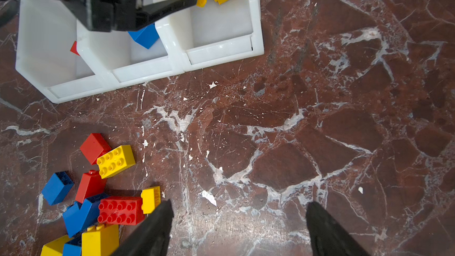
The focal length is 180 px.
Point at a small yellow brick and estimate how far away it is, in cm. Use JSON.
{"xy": [52, 250], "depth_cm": 26.5}
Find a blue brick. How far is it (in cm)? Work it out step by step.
Pixel: (57, 188)
Edge pixels: (48, 181), (66, 194)
Span in the image = √((66 - 48)² + (194 - 181)²) = 22 px
Physical span ≈ 3.8 cm
Depth = focal length × physical span / span in the image = 180 × 3.8 / 22 = 31.1 cm
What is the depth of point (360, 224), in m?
0.222
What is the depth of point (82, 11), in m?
0.120
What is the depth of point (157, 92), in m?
0.304
